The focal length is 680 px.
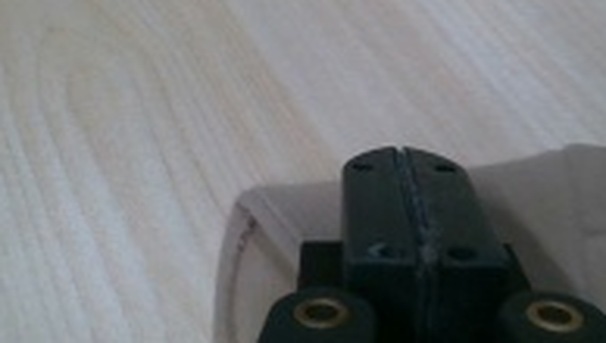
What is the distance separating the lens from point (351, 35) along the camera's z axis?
0.137 meters

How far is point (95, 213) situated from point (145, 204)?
0.011 metres

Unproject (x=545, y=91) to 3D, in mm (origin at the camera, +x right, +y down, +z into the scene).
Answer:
(45, -15, 123)

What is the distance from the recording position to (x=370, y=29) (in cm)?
13.7

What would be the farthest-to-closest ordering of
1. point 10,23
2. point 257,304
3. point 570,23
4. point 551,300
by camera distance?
point 10,23 > point 570,23 > point 257,304 > point 551,300

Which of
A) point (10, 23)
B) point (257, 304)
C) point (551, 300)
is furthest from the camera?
point (10, 23)

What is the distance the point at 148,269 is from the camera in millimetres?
129

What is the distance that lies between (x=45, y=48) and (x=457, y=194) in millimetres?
107

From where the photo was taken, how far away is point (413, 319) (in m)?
0.076

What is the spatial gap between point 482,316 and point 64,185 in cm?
9.5

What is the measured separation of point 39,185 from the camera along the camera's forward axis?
0.463 ft

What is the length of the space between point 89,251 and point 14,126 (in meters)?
0.036

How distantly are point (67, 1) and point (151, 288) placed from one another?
0.243 ft

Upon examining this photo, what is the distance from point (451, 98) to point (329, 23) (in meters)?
0.031

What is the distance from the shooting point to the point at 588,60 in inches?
4.87

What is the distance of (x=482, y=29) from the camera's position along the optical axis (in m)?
0.131

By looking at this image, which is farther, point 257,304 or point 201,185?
point 201,185

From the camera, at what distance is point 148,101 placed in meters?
0.143

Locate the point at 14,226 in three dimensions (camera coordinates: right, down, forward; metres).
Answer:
(-0.058, 0.011, 0.139)

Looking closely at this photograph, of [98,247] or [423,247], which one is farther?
[98,247]

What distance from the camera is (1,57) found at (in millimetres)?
157

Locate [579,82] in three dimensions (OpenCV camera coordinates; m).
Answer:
(0.051, -0.016, 0.123)

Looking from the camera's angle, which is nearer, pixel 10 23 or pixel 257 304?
pixel 257 304
